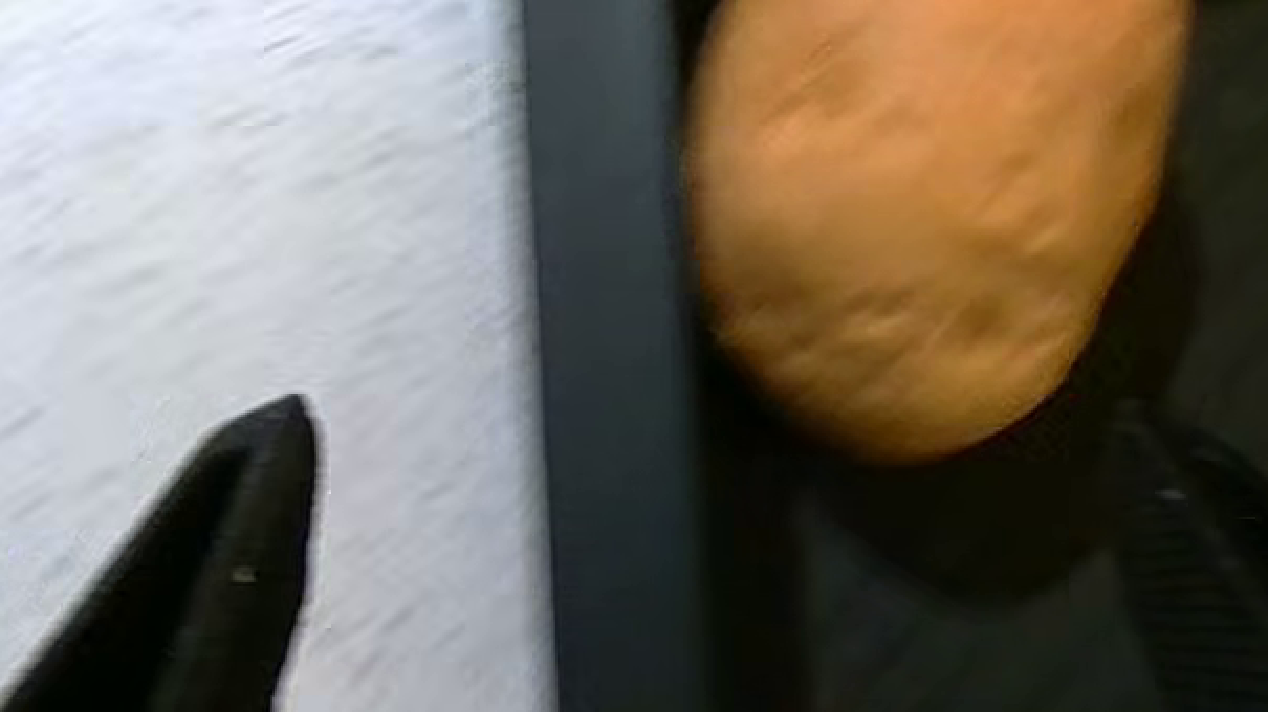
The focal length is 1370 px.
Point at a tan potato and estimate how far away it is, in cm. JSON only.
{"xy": [935, 112], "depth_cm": 16.9}
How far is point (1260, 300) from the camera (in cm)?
21.4
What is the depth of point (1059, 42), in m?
0.170
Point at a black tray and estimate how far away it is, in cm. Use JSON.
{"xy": [600, 354], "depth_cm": 21.2}
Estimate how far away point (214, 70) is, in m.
0.255
